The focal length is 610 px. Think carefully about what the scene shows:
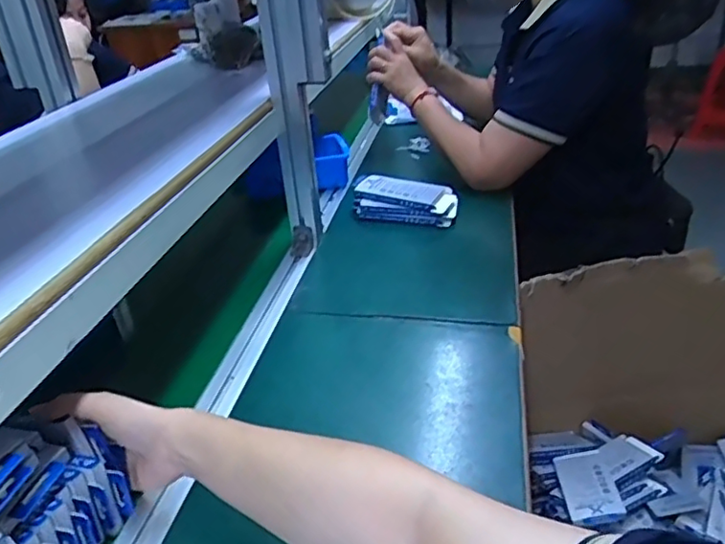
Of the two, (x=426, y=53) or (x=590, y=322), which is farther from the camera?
(x=426, y=53)

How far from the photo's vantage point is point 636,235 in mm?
1180

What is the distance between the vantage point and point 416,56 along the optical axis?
121.9 centimetres

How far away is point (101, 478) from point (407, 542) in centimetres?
26.2

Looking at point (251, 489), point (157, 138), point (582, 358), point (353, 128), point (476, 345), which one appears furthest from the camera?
point (353, 128)

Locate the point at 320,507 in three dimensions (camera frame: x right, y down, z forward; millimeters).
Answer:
(-28, 158, 410)

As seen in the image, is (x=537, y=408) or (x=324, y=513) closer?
(x=324, y=513)

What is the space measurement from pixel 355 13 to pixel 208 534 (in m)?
1.26

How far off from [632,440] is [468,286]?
35.9cm

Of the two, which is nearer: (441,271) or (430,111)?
(441,271)

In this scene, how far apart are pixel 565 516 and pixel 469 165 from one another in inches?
23.64

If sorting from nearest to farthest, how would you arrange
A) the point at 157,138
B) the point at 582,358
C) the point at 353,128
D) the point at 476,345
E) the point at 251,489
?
1. the point at 251,489
2. the point at 476,345
3. the point at 157,138
4. the point at 582,358
5. the point at 353,128

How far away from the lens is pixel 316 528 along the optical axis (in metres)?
0.41

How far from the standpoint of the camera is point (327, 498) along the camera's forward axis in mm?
408

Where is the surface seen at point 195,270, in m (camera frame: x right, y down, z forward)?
(-0.309, -0.003, 1.131)

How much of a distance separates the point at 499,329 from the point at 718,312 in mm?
470

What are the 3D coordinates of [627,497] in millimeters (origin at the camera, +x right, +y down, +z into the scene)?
(403, 342, 926)

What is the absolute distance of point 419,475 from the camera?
391 millimetres

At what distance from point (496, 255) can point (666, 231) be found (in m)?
0.38

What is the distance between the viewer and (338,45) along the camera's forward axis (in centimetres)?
140.5

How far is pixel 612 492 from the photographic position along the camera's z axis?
2.966ft

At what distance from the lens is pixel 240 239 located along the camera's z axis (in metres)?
1.18

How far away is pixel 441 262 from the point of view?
1.01m
